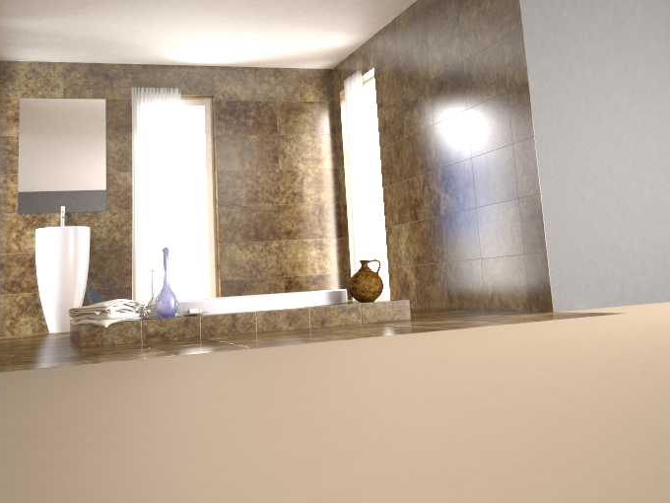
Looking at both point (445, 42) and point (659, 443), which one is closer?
point (659, 443)

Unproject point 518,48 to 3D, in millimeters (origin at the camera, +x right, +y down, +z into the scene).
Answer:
(1188, -1296, 5335)

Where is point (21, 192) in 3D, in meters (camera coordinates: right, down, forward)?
(-2.86, -0.55, 7.90)

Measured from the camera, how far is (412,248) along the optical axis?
716 cm

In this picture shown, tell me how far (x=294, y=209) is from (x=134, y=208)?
157 centimetres

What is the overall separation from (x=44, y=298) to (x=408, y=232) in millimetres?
3194

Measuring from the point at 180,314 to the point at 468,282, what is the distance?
216cm

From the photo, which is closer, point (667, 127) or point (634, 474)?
point (634, 474)

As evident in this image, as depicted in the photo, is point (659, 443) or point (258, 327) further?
point (258, 327)

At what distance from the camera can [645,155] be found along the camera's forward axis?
550 centimetres

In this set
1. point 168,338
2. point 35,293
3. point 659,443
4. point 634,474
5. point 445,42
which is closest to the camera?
point 634,474

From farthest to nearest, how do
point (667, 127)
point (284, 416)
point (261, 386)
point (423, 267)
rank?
point (423, 267) > point (667, 127) > point (261, 386) > point (284, 416)

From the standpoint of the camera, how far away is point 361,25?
739 centimetres

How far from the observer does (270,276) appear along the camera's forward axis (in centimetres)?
860

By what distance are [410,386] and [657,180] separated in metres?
3.96

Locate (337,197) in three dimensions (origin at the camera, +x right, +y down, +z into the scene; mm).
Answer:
(26, -559, 8865)

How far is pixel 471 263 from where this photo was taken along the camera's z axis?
6172mm

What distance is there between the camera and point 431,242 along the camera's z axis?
6.81m

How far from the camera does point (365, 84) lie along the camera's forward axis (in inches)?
330

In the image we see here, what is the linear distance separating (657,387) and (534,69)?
379 cm

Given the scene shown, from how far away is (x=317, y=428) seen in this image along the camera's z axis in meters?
1.63

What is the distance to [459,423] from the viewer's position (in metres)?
1.56

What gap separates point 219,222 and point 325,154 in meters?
1.31
